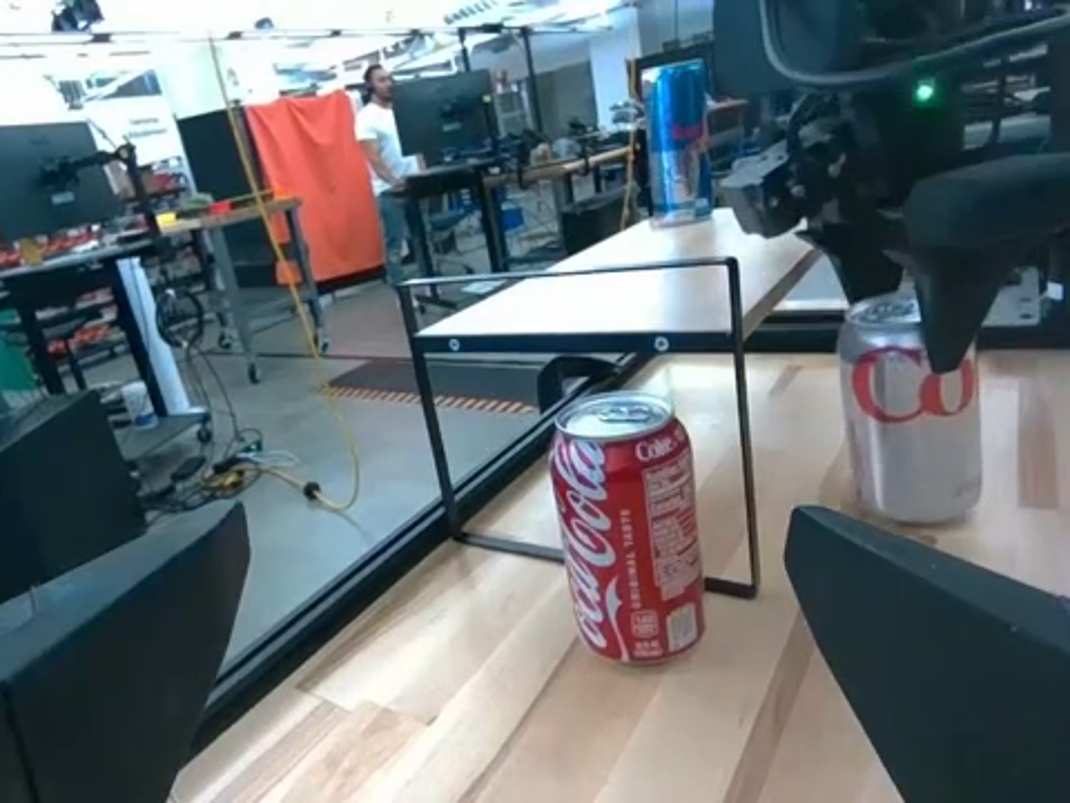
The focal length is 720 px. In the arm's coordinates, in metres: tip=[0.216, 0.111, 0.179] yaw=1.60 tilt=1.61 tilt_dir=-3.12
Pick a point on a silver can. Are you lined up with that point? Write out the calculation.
Silver can: at (910, 409)
Spot straight below the gripper: below the image
Gap right in the image ≈ 0.216 m
Gap up in the image ≈ 0.266 m
Image right, in the arm's axes = (cos(yaw), sin(yaw)) = (cos(1.60), sin(1.60)) = (-0.029, 1.000)
Image up, in the arm's axes = (-sin(yaw), cos(yaw)) = (-1.000, -0.029)
Move = gap right × image right + gap up × image up = 0.216 × (-0.029, 1.000) + 0.266 × (-1.000, -0.029) = (-0.272, 0.208) m
New position = tip + move = (0.216, 0.111) + (-0.272, 0.208) = (-0.056, 0.319) m
Length of the move = √((-0.272)² + 0.208²) = 0.342 m
Lined up (within 0.02 m)? 0.342 ≥ 0.02, so no
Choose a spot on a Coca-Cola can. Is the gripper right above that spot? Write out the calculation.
Coca-Cola can: at (623, 476)
Spot straight below the gripper: below the image
Gap right in the image ≈ 0.048 m
Gap up in the image ≈ 0.188 m
Image right, in the arm's axes = (cos(yaw), sin(yaw)) = (cos(1.60), sin(1.60)) = (-0.029, 1.000)
Image up, in the arm's axes = (-sin(yaw), cos(yaw)) = (-1.000, -0.029)
Move = gap right × image right + gap up × image up = 0.048 × (-0.029, 1.000) + 0.188 × (-1.000, -0.029) = (-0.189, 0.043) m
New position = tip + move = (0.216, 0.111) + (-0.189, 0.043) = (0.027, 0.154) m
Length of the move = √((-0.189)² + 0.043²) = 0.194 m
Lined up (within 0.02 m)? 0.194 ≥ 0.02, so no
